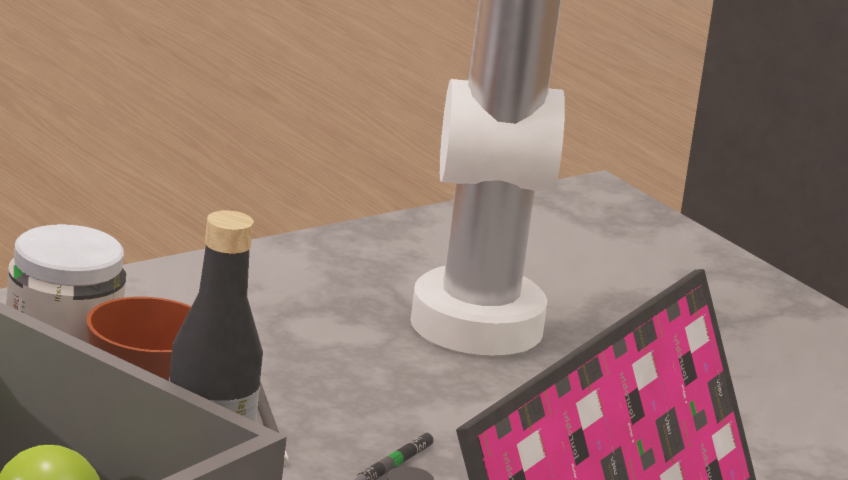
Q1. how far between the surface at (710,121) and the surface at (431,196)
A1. 4.0 feet.

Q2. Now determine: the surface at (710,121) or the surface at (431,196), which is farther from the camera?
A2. The surface at (431,196).

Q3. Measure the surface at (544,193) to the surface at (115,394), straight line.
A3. 2.4 feet.

